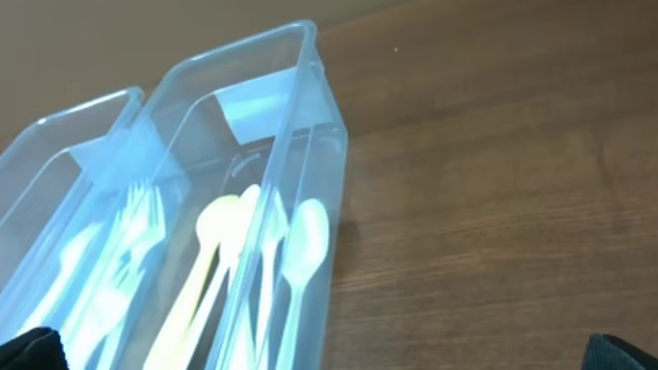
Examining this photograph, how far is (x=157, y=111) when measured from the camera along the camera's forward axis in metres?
0.42

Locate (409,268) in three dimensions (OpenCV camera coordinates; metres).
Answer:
(0.046, 0.048, 0.309)

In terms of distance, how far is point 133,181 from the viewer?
0.46m

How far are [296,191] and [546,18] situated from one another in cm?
26.5

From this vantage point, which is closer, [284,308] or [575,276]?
[575,276]

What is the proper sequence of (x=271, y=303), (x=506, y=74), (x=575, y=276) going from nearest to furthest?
1. (x=575, y=276)
2. (x=271, y=303)
3. (x=506, y=74)

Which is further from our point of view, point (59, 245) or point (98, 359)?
point (59, 245)

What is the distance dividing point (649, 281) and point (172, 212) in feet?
1.11

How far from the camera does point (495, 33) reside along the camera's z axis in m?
0.46

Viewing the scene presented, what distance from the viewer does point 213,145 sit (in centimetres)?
45.6

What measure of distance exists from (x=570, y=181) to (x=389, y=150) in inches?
5.18

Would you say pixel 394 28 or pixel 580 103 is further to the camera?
pixel 394 28

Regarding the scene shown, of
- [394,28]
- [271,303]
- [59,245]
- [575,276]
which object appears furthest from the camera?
[394,28]

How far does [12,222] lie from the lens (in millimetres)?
416

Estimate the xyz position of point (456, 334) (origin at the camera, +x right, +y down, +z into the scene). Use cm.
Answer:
(6.3, 7.4, 26.7)

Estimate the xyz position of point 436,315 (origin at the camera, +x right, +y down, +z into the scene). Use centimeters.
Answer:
(5.6, 6.8, 28.0)

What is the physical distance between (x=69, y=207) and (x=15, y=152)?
0.213 ft

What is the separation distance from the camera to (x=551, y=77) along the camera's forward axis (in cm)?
38.6

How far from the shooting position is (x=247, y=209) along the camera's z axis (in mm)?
388

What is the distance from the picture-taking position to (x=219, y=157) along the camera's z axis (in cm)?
46.1

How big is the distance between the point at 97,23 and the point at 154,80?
0.321 feet

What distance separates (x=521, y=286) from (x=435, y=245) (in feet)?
0.19

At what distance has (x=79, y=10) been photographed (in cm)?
63.1
